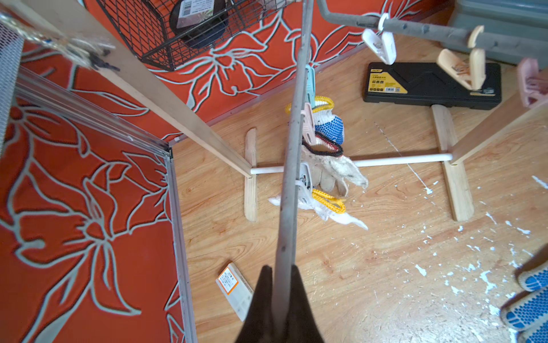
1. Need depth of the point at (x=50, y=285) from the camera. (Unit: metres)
0.294 m
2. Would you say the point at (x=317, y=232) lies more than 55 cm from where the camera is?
nope
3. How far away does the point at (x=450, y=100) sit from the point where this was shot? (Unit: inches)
15.3 in
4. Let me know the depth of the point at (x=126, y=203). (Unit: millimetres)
453 mm
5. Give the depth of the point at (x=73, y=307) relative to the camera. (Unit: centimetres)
30.9 cm
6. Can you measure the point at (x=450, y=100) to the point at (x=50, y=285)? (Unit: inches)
30.1 in
